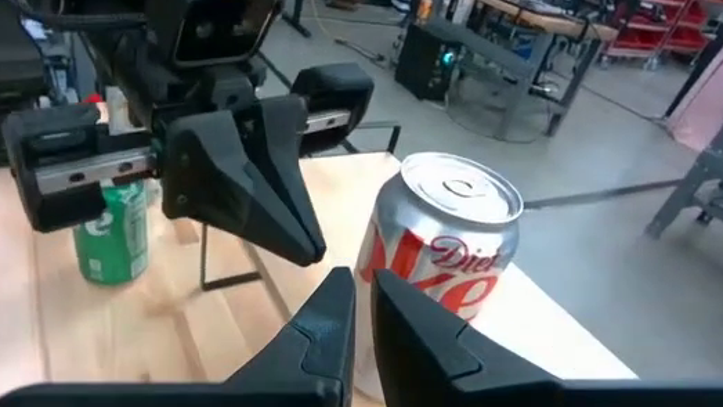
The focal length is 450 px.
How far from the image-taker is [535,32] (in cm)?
355.7

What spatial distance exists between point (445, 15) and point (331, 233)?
3.994 m

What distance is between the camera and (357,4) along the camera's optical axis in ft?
17.586

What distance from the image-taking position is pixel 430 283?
0.187m

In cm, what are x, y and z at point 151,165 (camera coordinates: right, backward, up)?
(-9.7, -20.2, 1.8)

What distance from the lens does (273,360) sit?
0.062 meters

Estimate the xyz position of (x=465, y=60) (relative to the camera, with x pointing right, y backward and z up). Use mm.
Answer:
(841, -3785, 1172)

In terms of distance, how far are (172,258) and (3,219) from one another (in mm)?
193

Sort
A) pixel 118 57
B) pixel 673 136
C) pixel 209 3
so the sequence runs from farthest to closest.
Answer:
pixel 673 136 → pixel 118 57 → pixel 209 3

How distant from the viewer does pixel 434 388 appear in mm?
63

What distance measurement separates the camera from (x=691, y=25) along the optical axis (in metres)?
5.394

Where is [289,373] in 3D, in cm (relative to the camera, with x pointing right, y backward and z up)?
(-1.0, -5.9, -2.3)

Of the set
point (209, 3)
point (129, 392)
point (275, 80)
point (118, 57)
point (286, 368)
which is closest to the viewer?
point (129, 392)

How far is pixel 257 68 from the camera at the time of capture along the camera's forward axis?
22.8 cm

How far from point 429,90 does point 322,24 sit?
1.693 meters

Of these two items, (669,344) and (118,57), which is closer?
(118,57)

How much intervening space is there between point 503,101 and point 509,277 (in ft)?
12.366

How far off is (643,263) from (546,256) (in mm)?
556

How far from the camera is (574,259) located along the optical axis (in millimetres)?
2245

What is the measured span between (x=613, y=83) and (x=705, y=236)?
2.618m

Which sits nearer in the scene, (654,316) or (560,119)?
(654,316)

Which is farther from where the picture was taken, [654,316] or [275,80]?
[275,80]

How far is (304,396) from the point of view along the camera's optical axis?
0.113 feet
